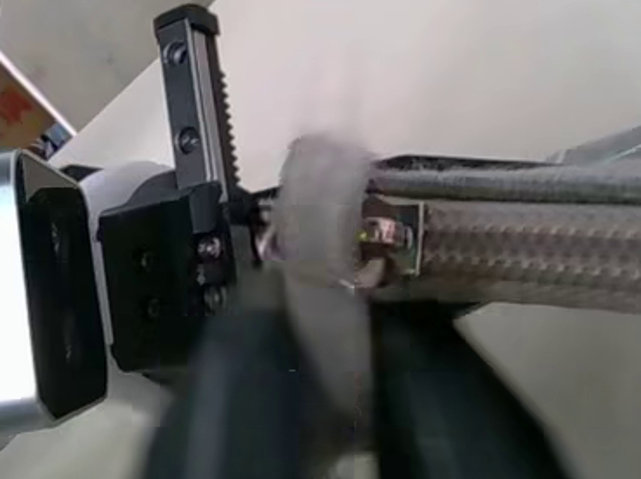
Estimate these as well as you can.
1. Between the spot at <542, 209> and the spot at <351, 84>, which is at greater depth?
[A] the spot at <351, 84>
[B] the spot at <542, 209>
[A] the spot at <351, 84>
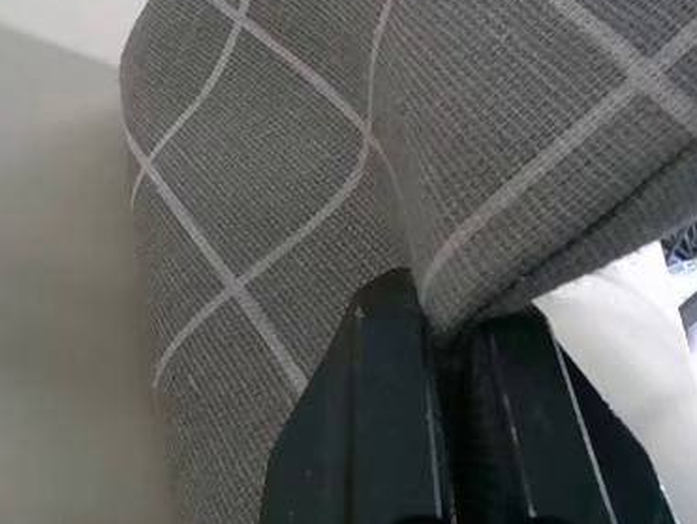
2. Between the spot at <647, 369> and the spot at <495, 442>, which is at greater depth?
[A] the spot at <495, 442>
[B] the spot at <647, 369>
[B] the spot at <647, 369>
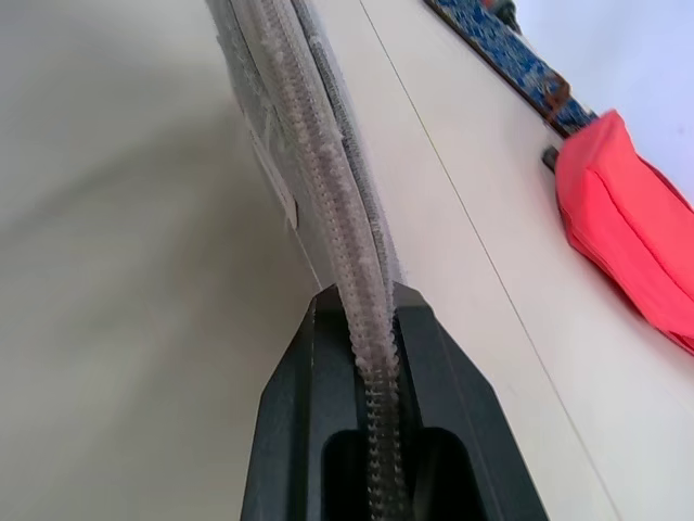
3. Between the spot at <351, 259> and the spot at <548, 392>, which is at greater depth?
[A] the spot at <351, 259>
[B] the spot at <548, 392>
[B] the spot at <548, 392>
